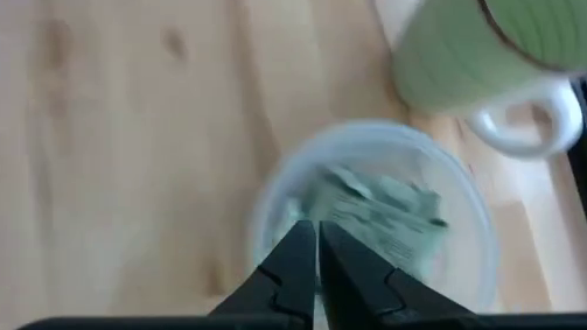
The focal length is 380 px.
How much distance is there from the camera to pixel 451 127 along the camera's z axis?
272 mm

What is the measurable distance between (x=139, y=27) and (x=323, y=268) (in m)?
0.202

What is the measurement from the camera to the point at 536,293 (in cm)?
26.2

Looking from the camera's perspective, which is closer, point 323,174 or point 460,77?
point 323,174

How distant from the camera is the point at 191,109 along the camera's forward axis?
22.9cm

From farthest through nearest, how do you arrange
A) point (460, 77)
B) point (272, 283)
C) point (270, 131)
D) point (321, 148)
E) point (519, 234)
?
point (519, 234), point (270, 131), point (460, 77), point (321, 148), point (272, 283)

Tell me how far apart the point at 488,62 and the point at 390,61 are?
100 mm

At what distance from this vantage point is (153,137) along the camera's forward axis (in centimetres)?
22.0

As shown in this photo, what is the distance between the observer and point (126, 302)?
19.9cm

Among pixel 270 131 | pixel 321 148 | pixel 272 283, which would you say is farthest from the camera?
pixel 270 131

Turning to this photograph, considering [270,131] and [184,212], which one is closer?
[184,212]

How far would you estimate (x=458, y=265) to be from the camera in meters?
0.172

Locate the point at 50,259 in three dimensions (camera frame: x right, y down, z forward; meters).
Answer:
(-0.127, 0.049, 0.194)

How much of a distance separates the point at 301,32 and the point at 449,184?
14.7 cm

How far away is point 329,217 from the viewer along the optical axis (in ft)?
0.512

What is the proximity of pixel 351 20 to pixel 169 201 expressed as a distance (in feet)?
0.570

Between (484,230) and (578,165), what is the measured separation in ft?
0.590

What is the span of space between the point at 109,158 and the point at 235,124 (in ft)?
0.244

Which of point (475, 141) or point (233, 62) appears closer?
point (233, 62)

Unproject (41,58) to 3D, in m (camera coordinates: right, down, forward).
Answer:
(-0.143, -0.060, 0.213)

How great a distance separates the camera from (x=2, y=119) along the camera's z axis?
7.97 inches

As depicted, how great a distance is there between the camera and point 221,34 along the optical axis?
9.58 inches

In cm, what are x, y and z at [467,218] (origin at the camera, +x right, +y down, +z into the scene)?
(7.7, 2.4, 16.8)
